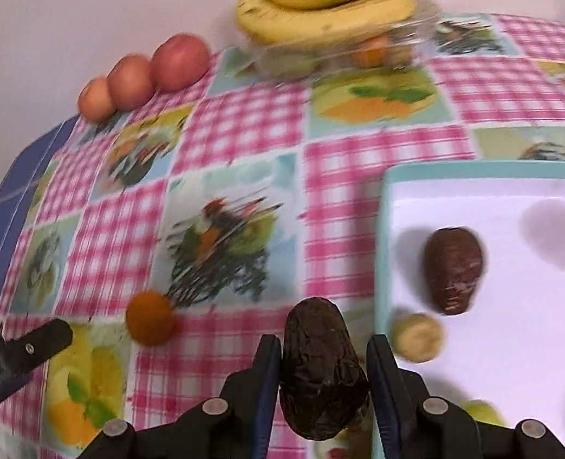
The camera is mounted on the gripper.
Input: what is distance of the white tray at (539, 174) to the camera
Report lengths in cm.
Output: It's about 15.8 centimeters away.
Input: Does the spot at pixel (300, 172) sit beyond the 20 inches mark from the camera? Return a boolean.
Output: False
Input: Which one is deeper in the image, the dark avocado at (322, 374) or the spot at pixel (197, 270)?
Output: The spot at pixel (197, 270) is farther.
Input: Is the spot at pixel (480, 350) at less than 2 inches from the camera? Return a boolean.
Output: False
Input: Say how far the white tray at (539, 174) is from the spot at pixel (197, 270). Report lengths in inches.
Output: Roughly 9.3 inches in a straight line.
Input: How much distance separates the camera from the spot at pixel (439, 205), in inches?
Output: It's roughly 7.4 inches from the lens.
